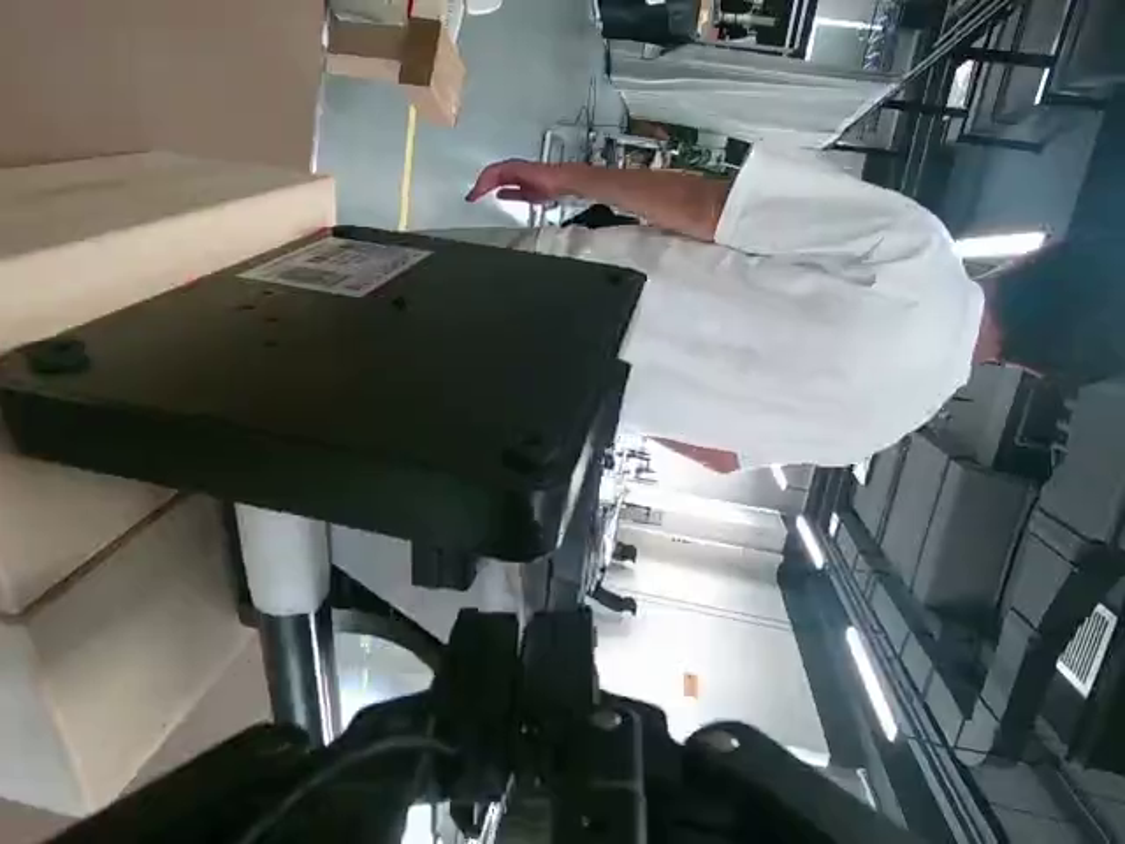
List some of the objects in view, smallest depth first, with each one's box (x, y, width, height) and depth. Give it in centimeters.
- black rectangular device: [0, 227, 643, 334], 18.5 cm
- white cylinder: [236, 505, 94, 110], 20.7 cm
- metal pole: [236, 505, 103, 239], 20.7 cm
- cardboard box: [0, 0, 325, 171], 37.0 cm
- cardboard box: [327, 18, 139, 109], 161.7 cm
- ceiling light: [846, 628, 52, 114], 463.6 cm
- metal pole: [958, 47, 98, 22], 477.8 cm
- ceiling light: [796, 515, 30, 55], 665.3 cm

